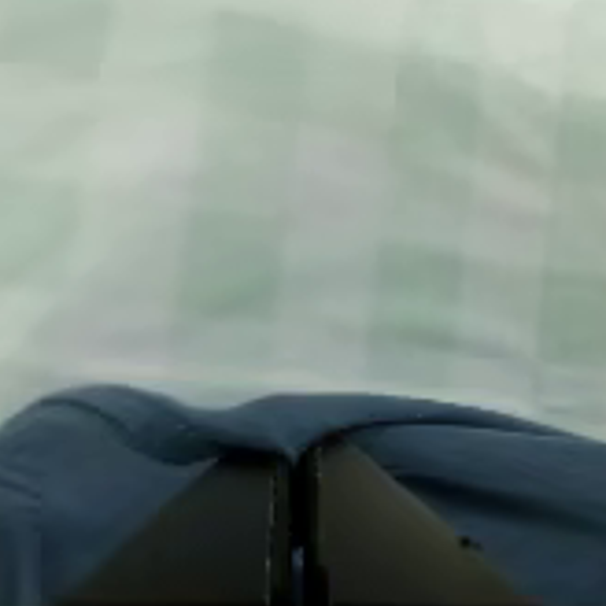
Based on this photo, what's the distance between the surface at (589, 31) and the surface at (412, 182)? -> Roughly 11.0 centimeters.
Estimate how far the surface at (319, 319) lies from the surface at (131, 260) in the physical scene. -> Roughly 7.3 centimeters.
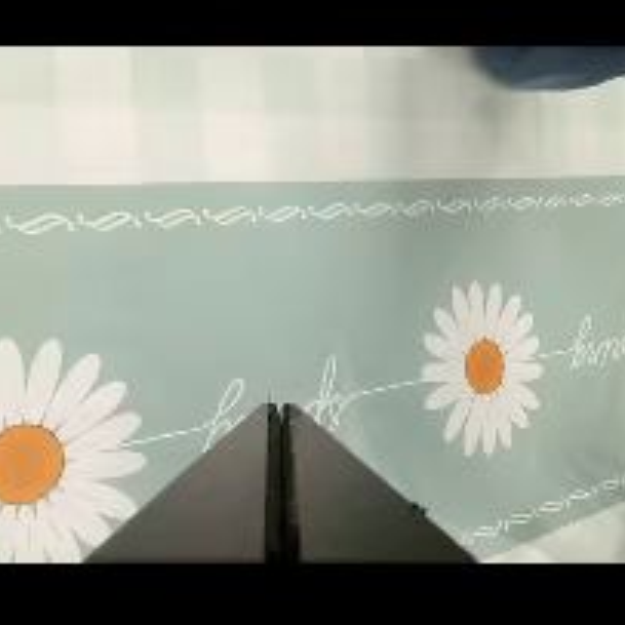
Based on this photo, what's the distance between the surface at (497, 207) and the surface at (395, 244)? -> Roughly 10.0 centimeters.
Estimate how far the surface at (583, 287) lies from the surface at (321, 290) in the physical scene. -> Roughly 25.1 centimeters.
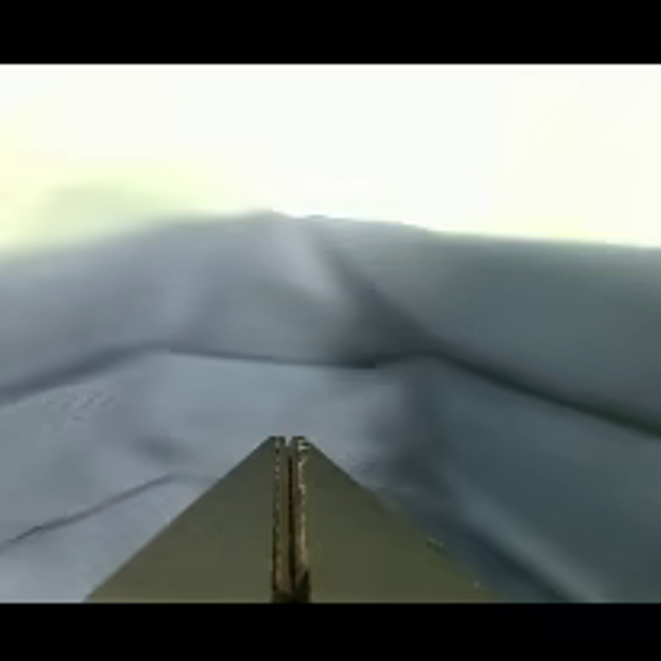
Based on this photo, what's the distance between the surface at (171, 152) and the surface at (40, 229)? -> Roughly 4.7 centimeters.
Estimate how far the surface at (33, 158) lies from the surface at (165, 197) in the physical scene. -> Roughly 4.3 centimeters.
